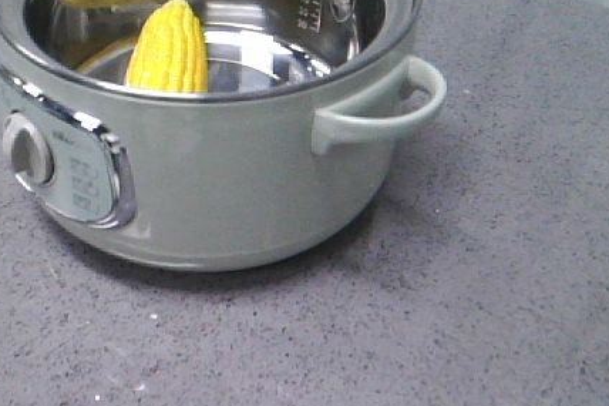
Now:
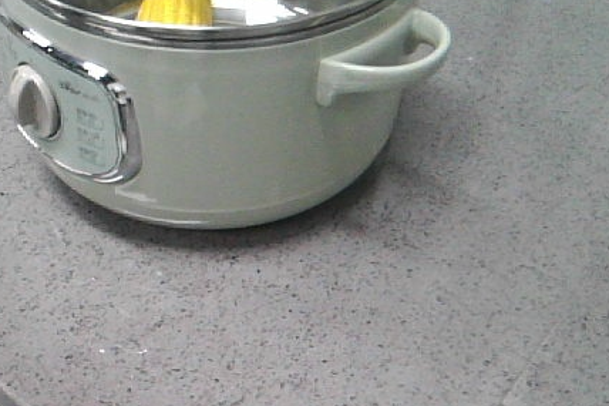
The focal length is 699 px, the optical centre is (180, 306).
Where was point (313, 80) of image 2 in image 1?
[308, 131]
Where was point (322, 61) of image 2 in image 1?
[316, 113]
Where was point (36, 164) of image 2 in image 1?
[31, 203]
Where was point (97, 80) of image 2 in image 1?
[90, 131]
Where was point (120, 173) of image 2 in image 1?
[114, 219]
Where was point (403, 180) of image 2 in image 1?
[399, 218]
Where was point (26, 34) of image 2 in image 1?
[18, 83]
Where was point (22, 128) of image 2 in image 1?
[16, 174]
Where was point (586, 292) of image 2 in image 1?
[585, 335]
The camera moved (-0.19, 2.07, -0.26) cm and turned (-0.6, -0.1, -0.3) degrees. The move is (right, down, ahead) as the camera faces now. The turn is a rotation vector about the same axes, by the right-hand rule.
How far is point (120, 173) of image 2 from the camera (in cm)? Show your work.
Same point in image 1: (114, 219)
Lens distortion: small
Without the rotation = (114, 219) rotated by (0.6, 0.1, 0.3) degrees = (116, 211)
Shift in y = 211 − 173 = 38 px
Pixels from centre = 211 − 306 = -95 px
Depth = (focal length × move down − pixels from centre × move ahead) ÷ shift = (699 × 2.07 − (-95) × (-0.26)) ÷ 38 = (1446.93 − 24.7) ÷ 38 = 1422.23 ÷ 38 = 37.4 cm
